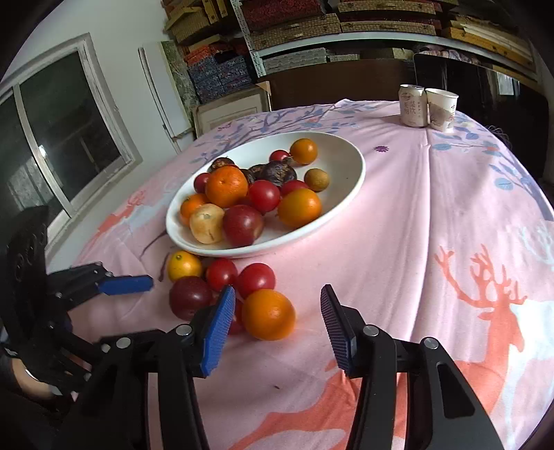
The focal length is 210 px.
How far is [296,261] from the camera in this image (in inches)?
7.48

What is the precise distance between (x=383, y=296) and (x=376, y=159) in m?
0.219

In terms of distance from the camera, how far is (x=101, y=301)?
0.216 meters

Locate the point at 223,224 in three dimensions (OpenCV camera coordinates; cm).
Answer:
(-5.2, -1.1, 19.4)

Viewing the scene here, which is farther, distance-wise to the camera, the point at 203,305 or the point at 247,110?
the point at 247,110

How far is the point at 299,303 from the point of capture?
6.25 inches

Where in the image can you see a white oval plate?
(350, 173)

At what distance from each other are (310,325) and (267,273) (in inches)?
2.01

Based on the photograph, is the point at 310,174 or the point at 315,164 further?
the point at 315,164

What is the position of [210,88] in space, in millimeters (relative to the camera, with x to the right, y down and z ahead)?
(-524, -1143, 1294)

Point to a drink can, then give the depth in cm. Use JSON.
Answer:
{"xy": [412, 105], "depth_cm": 30.9}

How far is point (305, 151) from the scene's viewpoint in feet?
0.894

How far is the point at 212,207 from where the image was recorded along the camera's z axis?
21.5 cm

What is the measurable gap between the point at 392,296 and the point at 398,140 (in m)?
0.303

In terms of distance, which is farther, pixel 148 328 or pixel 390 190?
pixel 390 190

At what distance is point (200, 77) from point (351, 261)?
178.1 centimetres

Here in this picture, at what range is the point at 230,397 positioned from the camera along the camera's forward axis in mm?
112

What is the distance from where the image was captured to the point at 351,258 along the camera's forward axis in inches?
6.85

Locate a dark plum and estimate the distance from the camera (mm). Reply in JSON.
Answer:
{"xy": [190, 297], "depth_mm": 154}

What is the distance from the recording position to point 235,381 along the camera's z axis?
12.1 cm

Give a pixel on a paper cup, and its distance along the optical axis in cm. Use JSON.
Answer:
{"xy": [441, 109], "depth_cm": 26.9}

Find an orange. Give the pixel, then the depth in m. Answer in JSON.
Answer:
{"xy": [268, 314], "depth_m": 0.128}
